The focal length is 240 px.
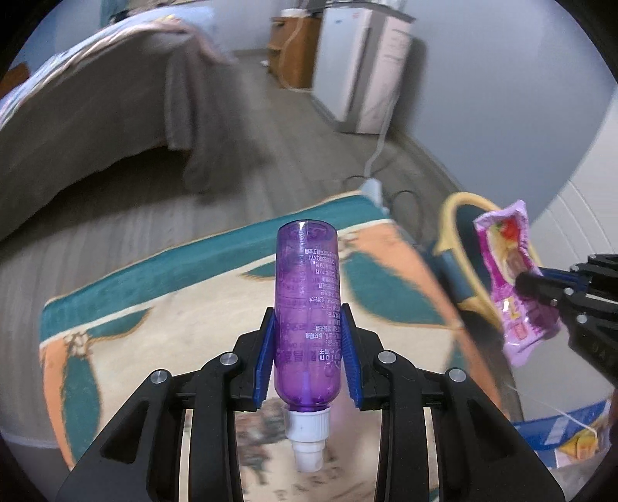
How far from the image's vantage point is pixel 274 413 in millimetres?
171

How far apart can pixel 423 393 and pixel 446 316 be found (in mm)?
208

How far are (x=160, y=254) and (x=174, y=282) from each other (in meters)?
0.044

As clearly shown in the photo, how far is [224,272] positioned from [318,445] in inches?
7.33

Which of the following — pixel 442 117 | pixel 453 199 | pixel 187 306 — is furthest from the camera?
pixel 442 117

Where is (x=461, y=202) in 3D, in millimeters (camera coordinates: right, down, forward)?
(247, -85, 322)

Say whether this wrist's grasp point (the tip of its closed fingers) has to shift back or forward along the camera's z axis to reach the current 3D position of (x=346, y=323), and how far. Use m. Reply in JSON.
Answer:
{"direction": "back", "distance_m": 0.029}

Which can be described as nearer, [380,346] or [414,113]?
[380,346]

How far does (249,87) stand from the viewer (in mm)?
1189

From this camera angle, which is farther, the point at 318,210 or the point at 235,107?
the point at 235,107

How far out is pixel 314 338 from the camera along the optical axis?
94 millimetres

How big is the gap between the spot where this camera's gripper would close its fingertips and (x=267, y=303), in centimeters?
10.4

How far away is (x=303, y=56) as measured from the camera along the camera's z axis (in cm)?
104.1

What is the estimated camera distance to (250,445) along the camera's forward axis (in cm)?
15.2

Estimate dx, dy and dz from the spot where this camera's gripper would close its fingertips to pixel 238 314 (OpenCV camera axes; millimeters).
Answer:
(-68, 22, 85)

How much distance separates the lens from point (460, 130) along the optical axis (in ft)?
2.038

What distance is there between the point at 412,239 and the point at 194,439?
66.9cm

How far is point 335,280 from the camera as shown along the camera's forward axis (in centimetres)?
10.9

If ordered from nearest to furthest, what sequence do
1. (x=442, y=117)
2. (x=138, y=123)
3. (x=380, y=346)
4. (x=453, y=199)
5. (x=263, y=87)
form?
(x=380, y=346), (x=453, y=199), (x=138, y=123), (x=442, y=117), (x=263, y=87)

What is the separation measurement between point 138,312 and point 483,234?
319 mm

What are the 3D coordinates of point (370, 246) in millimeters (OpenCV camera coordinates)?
(71, -10, 272)

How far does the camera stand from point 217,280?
0.737ft

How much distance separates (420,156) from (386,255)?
2.585ft

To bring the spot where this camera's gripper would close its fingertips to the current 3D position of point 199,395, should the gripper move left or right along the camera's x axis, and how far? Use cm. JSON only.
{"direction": "left", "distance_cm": 3.2}

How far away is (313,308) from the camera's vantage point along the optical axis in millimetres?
98

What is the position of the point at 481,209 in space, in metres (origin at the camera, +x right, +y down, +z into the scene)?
(0.311, -0.082, 0.343)

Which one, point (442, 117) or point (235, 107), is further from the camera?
point (235, 107)
